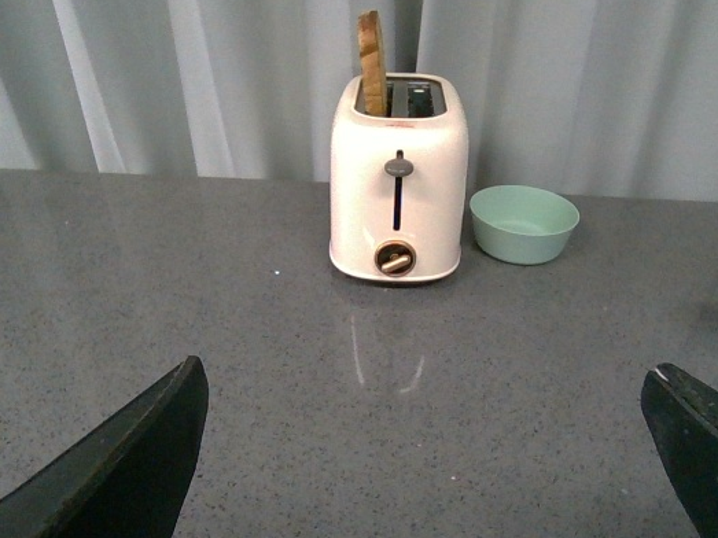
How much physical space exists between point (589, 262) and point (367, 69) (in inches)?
12.47

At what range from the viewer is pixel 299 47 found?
691 mm

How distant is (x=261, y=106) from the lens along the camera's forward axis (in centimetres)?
74.2

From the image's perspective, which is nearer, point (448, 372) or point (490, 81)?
point (448, 372)

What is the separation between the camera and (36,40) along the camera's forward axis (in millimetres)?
725

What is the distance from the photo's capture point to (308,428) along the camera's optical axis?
1.325ft

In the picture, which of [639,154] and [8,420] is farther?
[639,154]

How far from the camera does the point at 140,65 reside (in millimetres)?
732

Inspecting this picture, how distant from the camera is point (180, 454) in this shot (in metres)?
0.090

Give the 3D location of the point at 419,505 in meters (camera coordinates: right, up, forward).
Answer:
(0.039, -0.151, 0.349)

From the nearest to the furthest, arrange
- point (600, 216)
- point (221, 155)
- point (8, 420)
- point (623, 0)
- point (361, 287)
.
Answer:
point (8, 420) → point (361, 287) → point (623, 0) → point (600, 216) → point (221, 155)

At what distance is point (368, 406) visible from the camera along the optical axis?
42.0 cm

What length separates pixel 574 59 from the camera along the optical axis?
2.106 feet

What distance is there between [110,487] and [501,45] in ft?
2.277

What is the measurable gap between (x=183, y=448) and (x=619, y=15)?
0.707m

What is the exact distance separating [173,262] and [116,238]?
0.103 metres

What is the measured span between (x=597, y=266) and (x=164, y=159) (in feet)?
1.999

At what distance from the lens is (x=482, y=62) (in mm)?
672

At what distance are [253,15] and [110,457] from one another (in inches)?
27.60

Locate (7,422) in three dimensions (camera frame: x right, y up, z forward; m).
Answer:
(-0.261, -0.114, 0.411)

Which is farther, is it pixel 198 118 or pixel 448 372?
pixel 198 118

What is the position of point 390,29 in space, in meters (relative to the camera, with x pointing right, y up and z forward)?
(0.038, 0.291, 0.659)

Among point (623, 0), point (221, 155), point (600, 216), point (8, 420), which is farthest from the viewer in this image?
point (221, 155)
